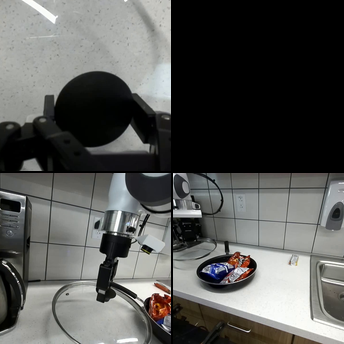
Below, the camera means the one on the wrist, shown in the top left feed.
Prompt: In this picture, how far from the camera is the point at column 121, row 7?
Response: 266 millimeters.

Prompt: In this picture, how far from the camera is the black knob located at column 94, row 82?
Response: 151 millimeters.

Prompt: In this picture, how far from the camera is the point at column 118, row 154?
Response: 96 millimeters.

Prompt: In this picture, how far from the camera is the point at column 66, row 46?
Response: 270 millimeters.

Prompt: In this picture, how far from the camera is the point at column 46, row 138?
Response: 99 millimeters.

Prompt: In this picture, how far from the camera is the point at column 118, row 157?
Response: 95 millimeters.

